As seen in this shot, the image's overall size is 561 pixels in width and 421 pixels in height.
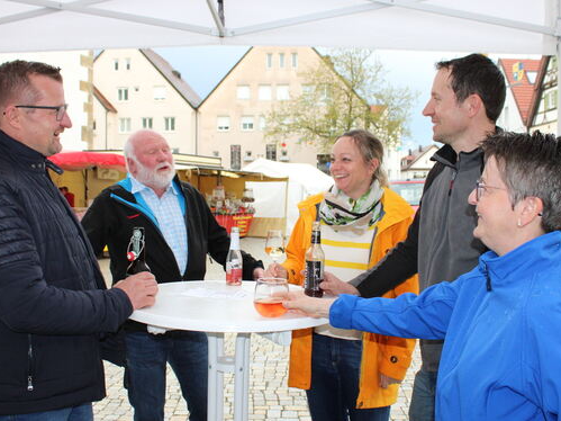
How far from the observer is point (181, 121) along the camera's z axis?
38352mm

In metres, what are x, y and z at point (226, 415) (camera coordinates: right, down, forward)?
(-0.41, 1.56, 3.98)

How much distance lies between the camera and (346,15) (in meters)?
3.49

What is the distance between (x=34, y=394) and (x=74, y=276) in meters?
0.42

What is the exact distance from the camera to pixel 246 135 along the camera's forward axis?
123 feet

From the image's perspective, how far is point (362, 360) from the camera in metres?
2.69

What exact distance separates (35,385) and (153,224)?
1.12m

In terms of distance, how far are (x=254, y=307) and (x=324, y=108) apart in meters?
30.4

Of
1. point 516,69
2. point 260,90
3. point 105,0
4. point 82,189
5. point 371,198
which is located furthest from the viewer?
point 260,90

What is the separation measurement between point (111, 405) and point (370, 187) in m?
2.80

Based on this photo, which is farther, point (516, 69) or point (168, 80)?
point (168, 80)

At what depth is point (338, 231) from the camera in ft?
9.54

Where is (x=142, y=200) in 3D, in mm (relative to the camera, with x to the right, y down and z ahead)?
(-741, -51, 2804)

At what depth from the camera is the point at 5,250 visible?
1617mm

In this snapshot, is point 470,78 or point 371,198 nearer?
point 470,78

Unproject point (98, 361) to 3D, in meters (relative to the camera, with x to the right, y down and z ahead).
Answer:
(-0.69, 0.57, 1.98)

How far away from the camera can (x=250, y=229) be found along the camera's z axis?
1931 cm

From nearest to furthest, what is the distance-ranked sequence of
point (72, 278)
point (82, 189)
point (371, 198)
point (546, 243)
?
point (546, 243)
point (72, 278)
point (371, 198)
point (82, 189)

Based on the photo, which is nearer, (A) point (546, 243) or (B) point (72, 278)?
(A) point (546, 243)

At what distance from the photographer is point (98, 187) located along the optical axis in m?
15.2

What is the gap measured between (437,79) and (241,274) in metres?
1.35

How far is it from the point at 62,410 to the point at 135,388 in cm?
85

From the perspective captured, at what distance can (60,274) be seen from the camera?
73.3 inches
